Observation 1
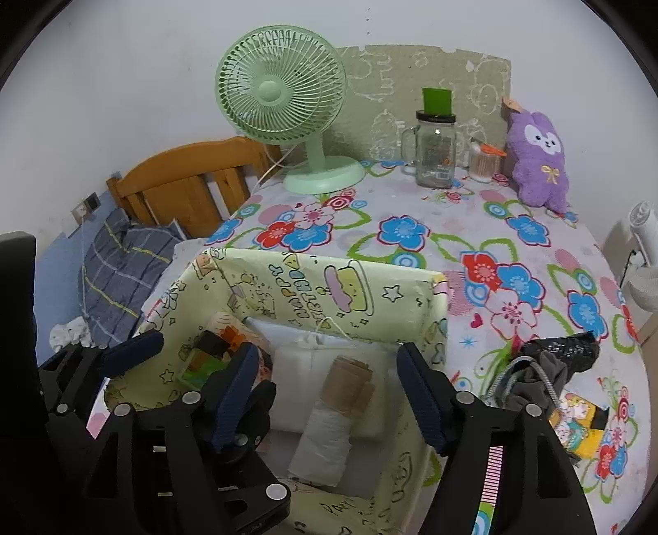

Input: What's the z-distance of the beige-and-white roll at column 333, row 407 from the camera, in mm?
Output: 152 mm
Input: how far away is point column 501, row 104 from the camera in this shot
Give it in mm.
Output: 344 mm
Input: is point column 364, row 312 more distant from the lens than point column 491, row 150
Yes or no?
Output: no
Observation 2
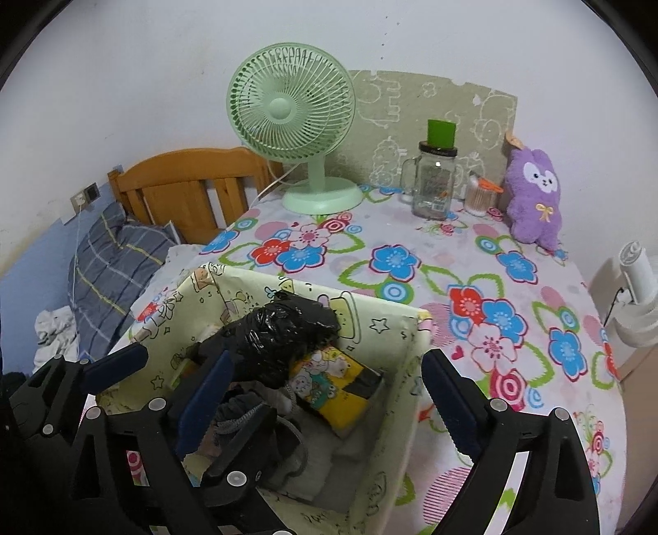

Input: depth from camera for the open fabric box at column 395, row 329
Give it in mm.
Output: 174 mm
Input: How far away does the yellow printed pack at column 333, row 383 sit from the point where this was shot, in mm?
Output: 158 mm
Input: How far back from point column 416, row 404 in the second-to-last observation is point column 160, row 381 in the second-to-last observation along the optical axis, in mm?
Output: 72 mm
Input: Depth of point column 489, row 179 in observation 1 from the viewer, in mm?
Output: 422 mm
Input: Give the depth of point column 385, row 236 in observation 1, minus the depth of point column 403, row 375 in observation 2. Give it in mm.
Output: 193 mm
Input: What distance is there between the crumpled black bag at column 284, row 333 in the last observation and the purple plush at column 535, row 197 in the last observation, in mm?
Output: 512 mm
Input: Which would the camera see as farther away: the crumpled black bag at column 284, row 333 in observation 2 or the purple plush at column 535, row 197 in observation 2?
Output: the purple plush
